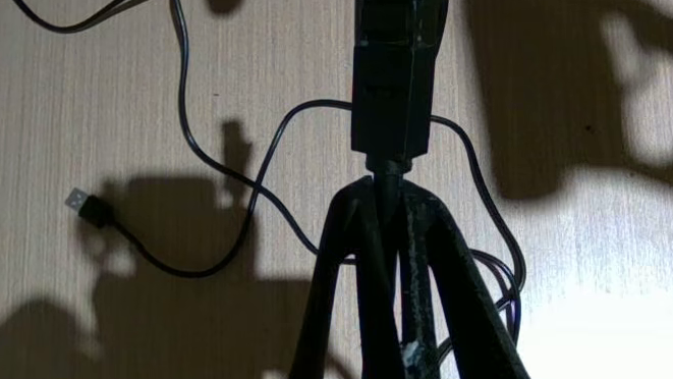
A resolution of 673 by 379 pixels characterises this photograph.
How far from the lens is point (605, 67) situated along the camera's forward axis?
15.84 inches

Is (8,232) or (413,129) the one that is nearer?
(413,129)

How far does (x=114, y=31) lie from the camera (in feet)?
1.535

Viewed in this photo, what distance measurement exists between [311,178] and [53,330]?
191 mm

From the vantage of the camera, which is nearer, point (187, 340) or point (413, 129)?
point (413, 129)

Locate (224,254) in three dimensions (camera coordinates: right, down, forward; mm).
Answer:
(-71, 41, 419)

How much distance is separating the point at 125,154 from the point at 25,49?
112mm

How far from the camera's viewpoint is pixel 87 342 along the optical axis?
413mm

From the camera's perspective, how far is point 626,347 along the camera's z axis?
365 millimetres

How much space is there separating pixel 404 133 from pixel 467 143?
292 millimetres

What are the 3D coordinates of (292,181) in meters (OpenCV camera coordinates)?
(-0.028, -0.004, 0.425)

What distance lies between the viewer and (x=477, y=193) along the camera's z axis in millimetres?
395

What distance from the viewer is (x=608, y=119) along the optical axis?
1.295 ft

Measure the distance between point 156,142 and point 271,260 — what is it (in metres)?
0.114

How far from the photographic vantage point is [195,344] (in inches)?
15.93

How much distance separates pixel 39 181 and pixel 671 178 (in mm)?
398

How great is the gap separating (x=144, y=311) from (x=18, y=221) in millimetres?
110

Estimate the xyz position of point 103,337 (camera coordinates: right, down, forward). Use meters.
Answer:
(-0.148, 0.094, 0.413)

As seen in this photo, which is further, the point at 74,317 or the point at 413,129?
the point at 74,317

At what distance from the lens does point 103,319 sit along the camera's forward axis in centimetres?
41.6

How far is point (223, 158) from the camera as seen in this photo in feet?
1.432
